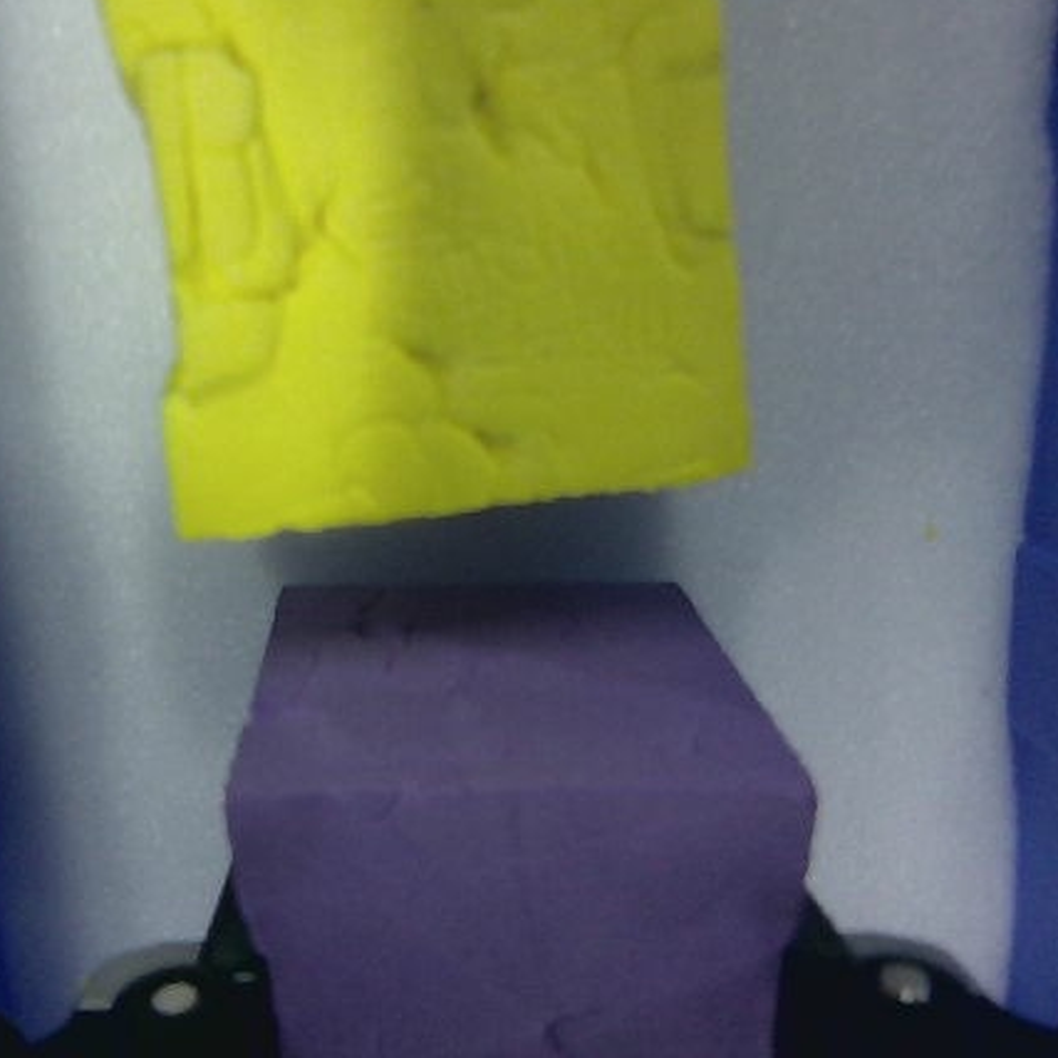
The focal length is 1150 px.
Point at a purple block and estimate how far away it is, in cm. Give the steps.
Location: (519, 811)
Endpoints: (229, 822), (813, 822)
Size in the image = 813 - 229 = 584 px
Real size ~ 5.6 cm
Depth = focal length * real size / size in the image = 1150 * 5.6 / 584 = 11.0 cm
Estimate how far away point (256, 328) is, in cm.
11.6
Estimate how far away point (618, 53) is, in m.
0.112
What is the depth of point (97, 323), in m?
0.165
